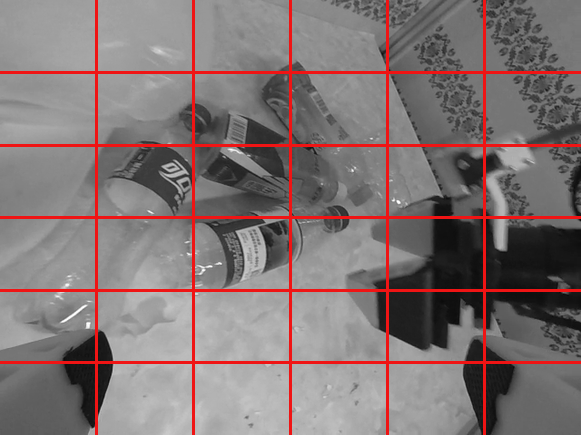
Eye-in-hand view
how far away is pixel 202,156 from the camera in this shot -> 35.3 cm
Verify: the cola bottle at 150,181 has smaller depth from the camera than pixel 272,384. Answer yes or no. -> yes
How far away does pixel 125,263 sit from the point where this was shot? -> 30.9 cm
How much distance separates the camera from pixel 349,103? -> 60.8 cm
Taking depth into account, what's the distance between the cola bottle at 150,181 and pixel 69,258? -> 9.1 cm
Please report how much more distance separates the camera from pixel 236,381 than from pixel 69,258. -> 4.6 cm
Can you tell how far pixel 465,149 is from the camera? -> 22.8 cm
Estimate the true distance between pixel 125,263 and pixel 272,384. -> 18.3 cm
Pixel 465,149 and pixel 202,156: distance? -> 23.4 cm
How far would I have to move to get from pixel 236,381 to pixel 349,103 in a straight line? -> 47.2 cm
